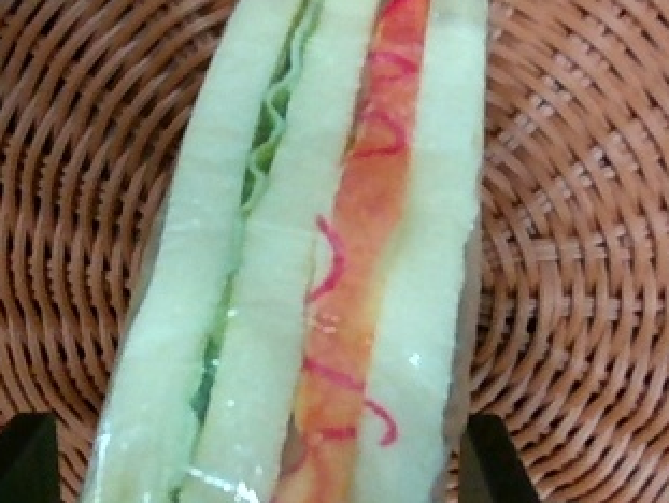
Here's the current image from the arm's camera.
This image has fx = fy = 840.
Distance of point (568, 282) from the lens? [mm]
approx. 194 millimetres
Report the point-to-point distance between point (48, 435) and the upright sandwich wedge at (300, 355). [mm]
approx. 55 millimetres
How far into the scene is point (248, 334), counting from the camera? [mm]
approx. 127 millimetres
Check whether point (48, 435) lies at a greater depth than the upright sandwich wedge at (300, 355).
yep
Estimate the camera's range to point (646, 415). [mm]
approx. 204 millimetres
camera-to-point (508, 250) minus camera-to-point (422, 181)? [mm]
approx. 57 millimetres
How far from the camera would you say point (216, 102) is? [mm]
approx. 146 millimetres
